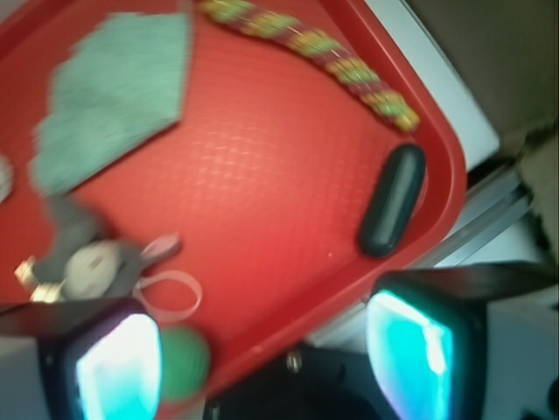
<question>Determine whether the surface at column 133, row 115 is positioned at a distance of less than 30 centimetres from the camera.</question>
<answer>yes</answer>
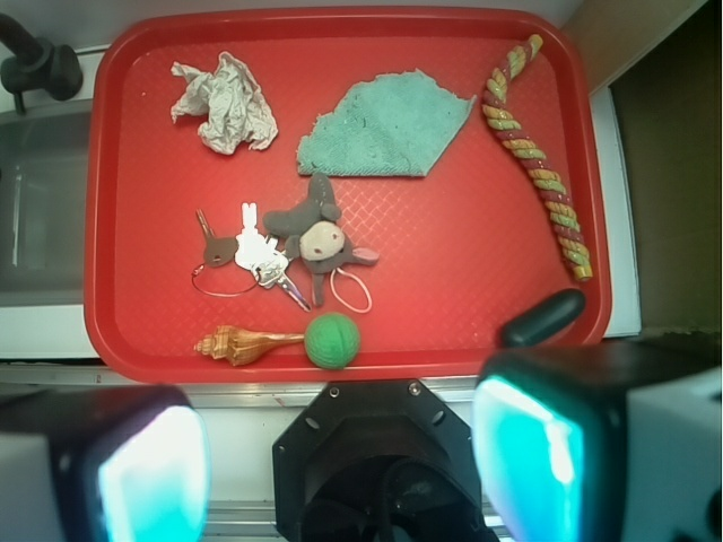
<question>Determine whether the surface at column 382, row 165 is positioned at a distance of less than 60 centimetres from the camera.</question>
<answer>yes</answer>
